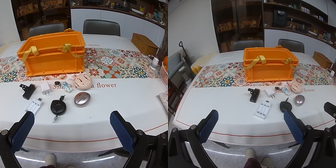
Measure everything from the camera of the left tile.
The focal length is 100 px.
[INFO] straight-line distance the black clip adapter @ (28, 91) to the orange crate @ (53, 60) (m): 0.17
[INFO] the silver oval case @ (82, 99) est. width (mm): 62
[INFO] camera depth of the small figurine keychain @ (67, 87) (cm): 38
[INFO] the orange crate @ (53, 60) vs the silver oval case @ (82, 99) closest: silver oval case
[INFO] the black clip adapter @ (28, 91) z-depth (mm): 367
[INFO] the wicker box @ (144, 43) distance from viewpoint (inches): 21
